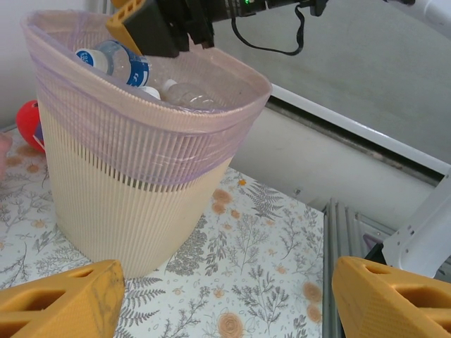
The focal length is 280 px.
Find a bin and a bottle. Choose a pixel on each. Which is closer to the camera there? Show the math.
Bin: pixel (138, 162), depth ~ 25.2 cm
Bottle: pixel (187, 95), depth ~ 40.6 cm
Comparison: 25.2 < 40.6
Closer to the camera: bin
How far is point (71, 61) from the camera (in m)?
0.21
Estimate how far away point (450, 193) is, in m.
0.34
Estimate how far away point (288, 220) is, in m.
0.64
